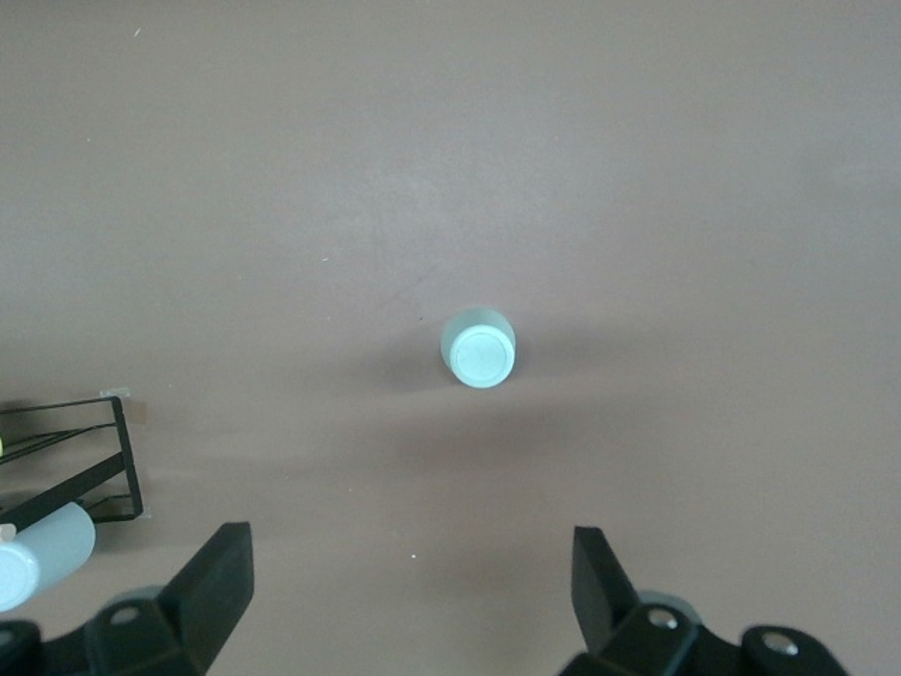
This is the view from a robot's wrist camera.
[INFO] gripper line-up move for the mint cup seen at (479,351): 35 mm right; 14 mm up
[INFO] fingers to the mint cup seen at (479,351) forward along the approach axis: 309 mm
